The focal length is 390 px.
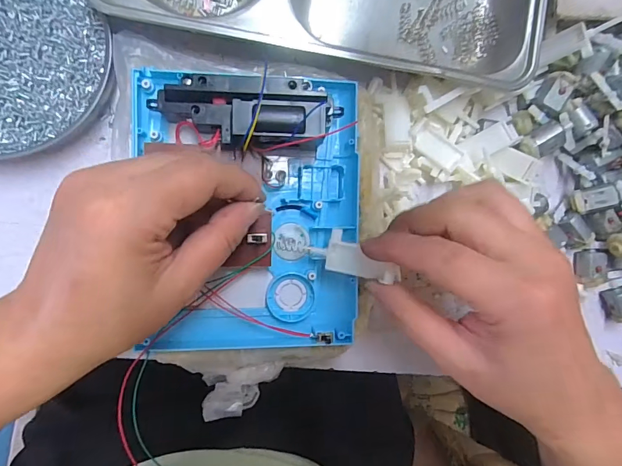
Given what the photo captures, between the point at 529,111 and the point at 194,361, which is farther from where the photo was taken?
the point at 529,111

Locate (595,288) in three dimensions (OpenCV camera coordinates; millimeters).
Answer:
(227, 44, 310)

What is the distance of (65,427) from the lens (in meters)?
0.318

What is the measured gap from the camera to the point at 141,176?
0.161m

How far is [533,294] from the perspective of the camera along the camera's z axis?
6.28 inches

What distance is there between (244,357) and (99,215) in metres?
0.131

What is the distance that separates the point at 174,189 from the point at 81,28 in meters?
0.160

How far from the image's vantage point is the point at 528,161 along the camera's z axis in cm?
26.6

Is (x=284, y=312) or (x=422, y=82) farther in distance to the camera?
(x=422, y=82)

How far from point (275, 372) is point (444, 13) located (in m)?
0.278

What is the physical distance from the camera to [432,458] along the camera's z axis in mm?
653

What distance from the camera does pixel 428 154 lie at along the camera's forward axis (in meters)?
0.275

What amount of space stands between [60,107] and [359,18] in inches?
8.15

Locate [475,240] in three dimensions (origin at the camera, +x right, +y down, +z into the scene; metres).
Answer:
(0.077, 0.003, 0.182)

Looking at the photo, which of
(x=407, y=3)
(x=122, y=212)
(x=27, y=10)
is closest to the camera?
(x=122, y=212)

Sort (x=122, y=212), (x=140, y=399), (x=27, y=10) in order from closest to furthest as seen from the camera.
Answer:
(x=122, y=212), (x=27, y=10), (x=140, y=399)

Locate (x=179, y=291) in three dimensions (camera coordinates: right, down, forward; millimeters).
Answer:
(-60, 27, 177)

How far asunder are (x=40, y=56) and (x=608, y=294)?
440 millimetres

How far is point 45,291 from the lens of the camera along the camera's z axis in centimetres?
16.4

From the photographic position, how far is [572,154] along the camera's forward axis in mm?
294

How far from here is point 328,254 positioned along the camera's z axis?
228 mm

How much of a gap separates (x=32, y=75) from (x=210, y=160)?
15.8 cm

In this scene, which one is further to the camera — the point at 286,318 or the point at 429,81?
the point at 429,81
